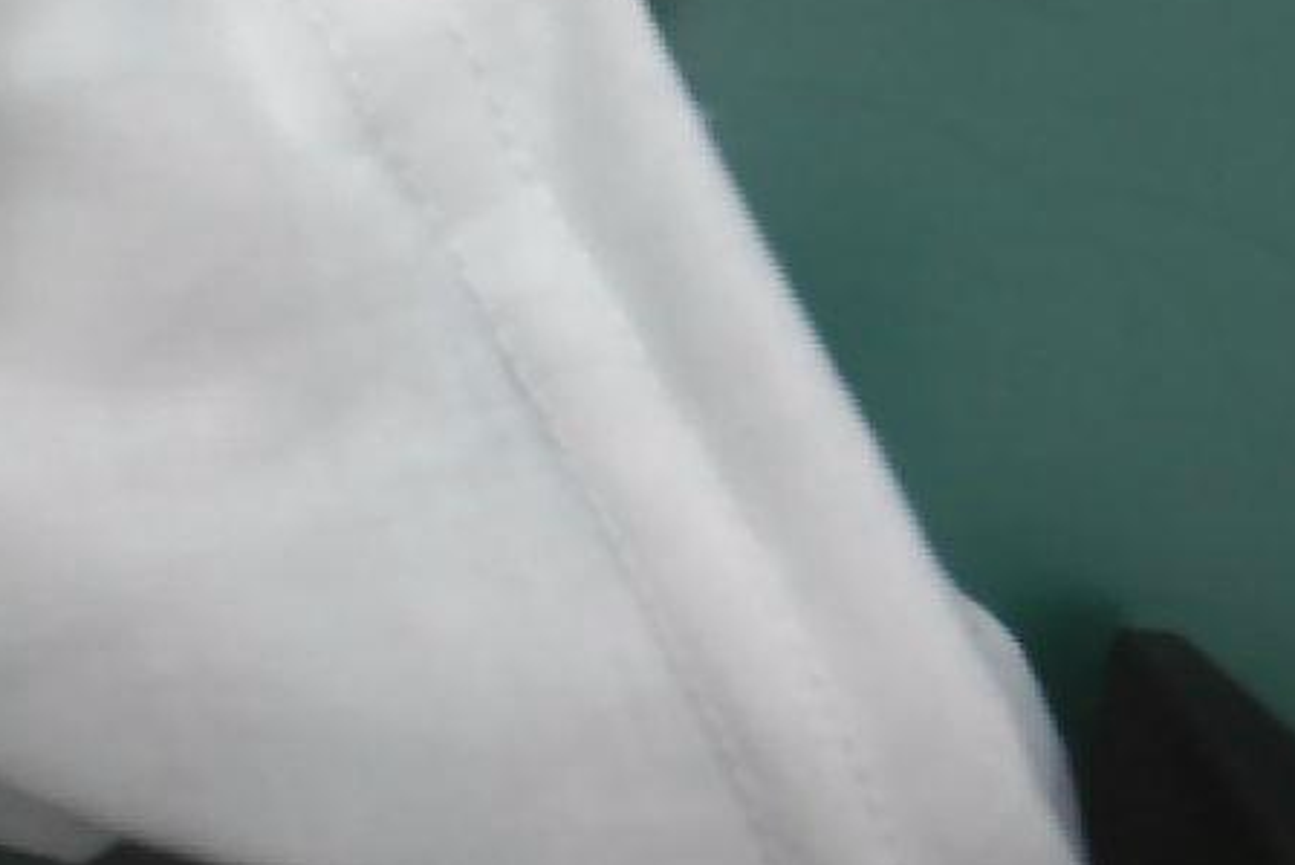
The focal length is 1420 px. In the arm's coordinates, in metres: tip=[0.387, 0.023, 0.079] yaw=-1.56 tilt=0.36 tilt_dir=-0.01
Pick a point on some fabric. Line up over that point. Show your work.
Fabric: at (374, 507)
Spot straight below the gripper: (782, 726)
Offset right in the image: about -0.029 m
Offset up in the image: about 0.021 m
Image right, in the arm's axes = (cos(yaw), sin(yaw)) = (cos(-1.56), sin(-1.56)) = (0.011, -1.000)
Image up, in the arm's axes = (-sin(yaw), cos(yaw)) = (1.000, 0.011)
Move = offset right * image right + offset up * image up = -0.029 * (0.011, -1.000) + 0.021 * (1.000, 0.011) = (0.021, 0.029) m
New position = tip + move = (0.387, 0.023) + (0.021, 0.029) = (0.408, 0.052) m
Length of the move = sqrt(0.021^2 + 0.029^2) = 0.036 m
Lined up before moving (within 0.02 m)? 0.036 >= 0.02, so no
